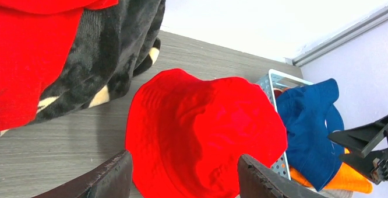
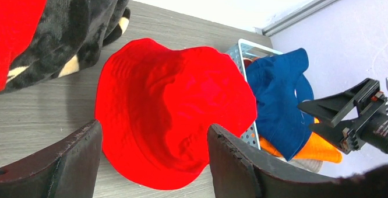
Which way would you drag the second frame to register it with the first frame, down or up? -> down
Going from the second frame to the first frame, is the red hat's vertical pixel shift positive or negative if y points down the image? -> positive
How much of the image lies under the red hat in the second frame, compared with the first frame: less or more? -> more
